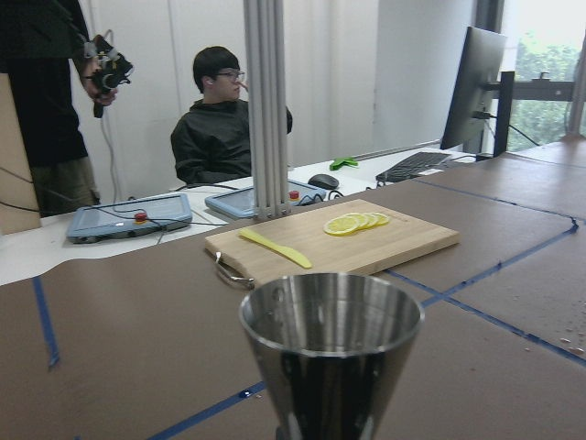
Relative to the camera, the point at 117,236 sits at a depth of 103 cm.
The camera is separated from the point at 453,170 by 110 cm.
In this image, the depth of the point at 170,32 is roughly 247 cm.
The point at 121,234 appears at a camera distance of 103 cm.
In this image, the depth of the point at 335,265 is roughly 57 cm.
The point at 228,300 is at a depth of 54 cm.
